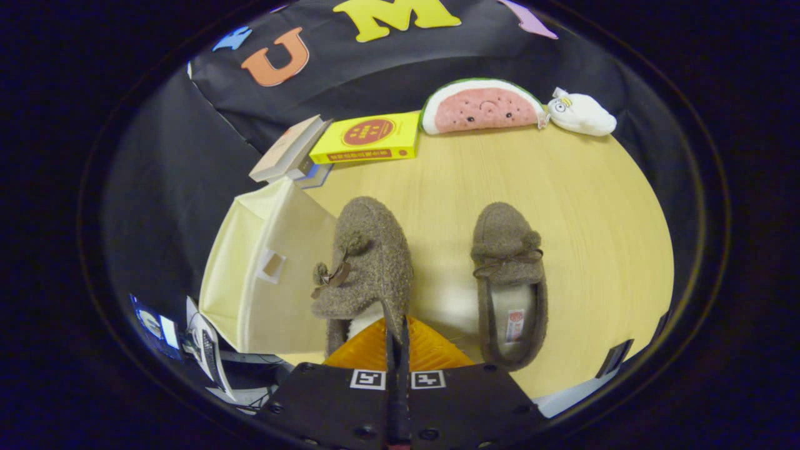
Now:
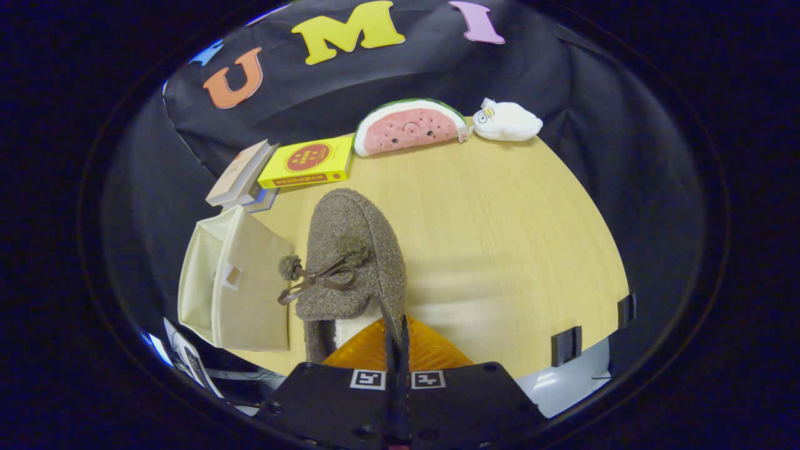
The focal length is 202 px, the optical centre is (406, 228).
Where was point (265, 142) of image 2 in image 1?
[317, 118]
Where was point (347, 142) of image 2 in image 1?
[413, 118]
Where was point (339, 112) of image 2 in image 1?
[398, 91]
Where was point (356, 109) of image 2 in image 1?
[417, 89]
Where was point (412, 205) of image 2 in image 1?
[495, 192]
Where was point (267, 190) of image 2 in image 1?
[320, 165]
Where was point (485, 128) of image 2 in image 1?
[564, 117]
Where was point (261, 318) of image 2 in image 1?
[302, 316]
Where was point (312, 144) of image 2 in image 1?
[373, 119]
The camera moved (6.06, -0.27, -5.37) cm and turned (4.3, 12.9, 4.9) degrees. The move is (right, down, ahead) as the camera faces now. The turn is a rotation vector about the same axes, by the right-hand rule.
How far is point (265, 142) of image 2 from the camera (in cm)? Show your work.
Same point in image 1: (317, 118)
Lens distortion: too large to triangulate
Depth ≈ 52.5 cm
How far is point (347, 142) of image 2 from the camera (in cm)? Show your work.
Same point in image 1: (413, 118)
Lens distortion: too large to triangulate
Depth ≈ 52.0 cm
